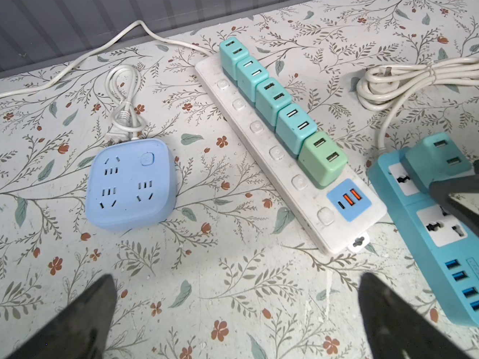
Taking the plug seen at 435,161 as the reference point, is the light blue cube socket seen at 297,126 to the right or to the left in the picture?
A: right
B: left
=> B
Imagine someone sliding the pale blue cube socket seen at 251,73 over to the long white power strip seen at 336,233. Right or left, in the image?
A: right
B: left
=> A
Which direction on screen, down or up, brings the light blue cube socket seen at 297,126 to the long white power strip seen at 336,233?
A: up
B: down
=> B
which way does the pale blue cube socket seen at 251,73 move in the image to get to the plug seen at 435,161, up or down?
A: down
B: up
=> A
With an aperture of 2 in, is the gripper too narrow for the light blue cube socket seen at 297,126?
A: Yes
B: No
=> B
